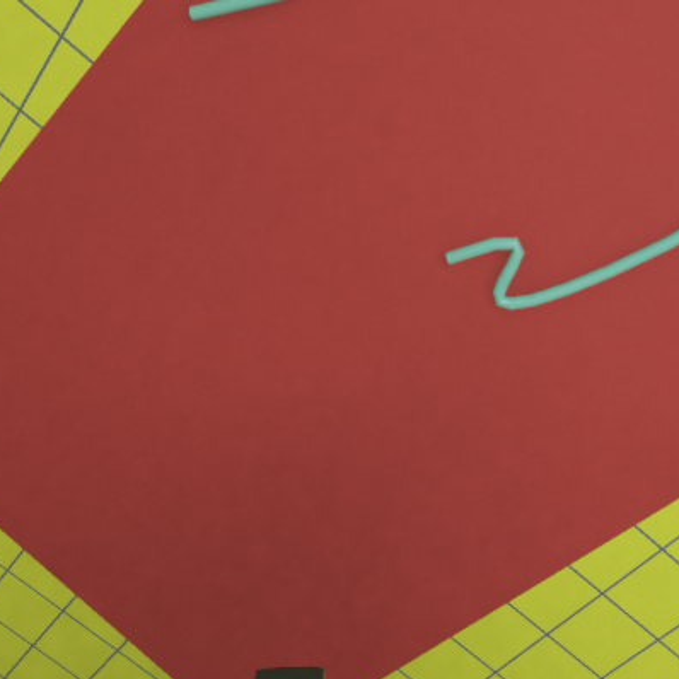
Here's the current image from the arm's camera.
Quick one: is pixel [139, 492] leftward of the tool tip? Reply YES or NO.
YES
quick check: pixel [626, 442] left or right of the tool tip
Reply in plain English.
To bring the tool in line with pixel [626, 442], nudge it right.
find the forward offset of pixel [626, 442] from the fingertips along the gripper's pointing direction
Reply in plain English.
Depth-wise, along the approach, pixel [626, 442] lies in front of the fingers by 13.6 cm.
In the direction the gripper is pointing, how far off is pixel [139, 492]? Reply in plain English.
The along-axis distance from the fingertips to pixel [139, 492] works out to 16.2 cm.
